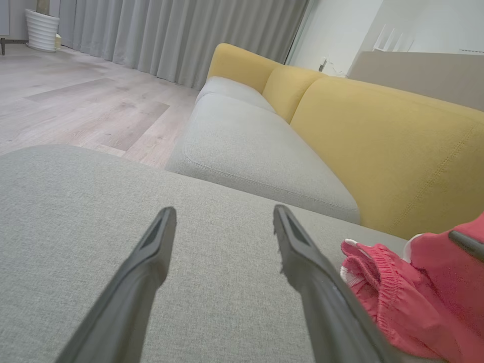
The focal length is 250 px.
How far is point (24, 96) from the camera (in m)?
1.43
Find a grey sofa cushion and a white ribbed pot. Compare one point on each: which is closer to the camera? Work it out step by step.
Grey sofa cushion: pixel (22, 232), depth ≈ 23.6 cm
White ribbed pot: pixel (42, 23), depth ≈ 247.5 cm
Depths: 23.6 < 247.5
Closer to the camera: grey sofa cushion
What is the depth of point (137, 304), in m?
0.07
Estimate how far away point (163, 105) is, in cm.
224.0
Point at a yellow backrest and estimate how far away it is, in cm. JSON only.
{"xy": [430, 162], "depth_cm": 58.6}
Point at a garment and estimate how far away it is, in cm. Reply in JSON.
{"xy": [407, 288], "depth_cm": 24.3}
